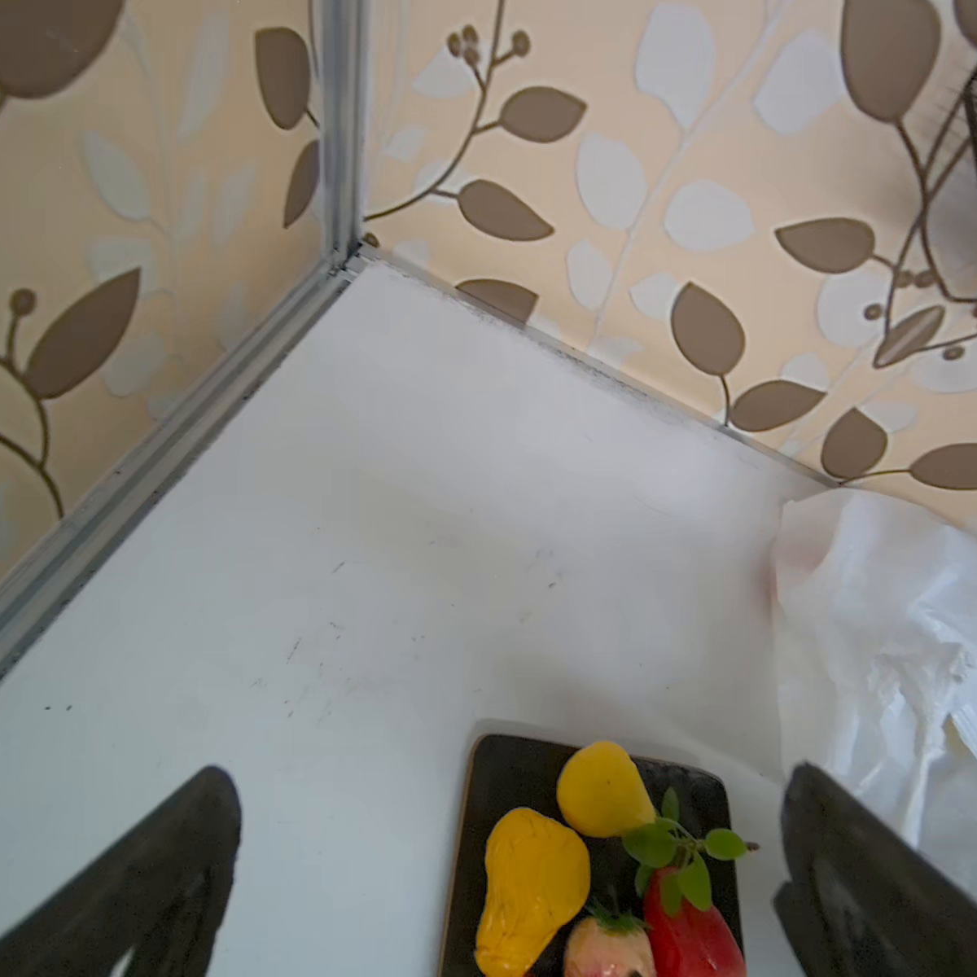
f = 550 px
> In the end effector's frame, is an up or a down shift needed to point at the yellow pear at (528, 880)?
down
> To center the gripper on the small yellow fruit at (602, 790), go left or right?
right
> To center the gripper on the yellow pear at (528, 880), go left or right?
right
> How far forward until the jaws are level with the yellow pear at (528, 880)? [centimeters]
12.8 cm
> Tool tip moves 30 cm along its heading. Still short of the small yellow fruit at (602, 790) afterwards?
no
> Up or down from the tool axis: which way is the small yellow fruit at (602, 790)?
down
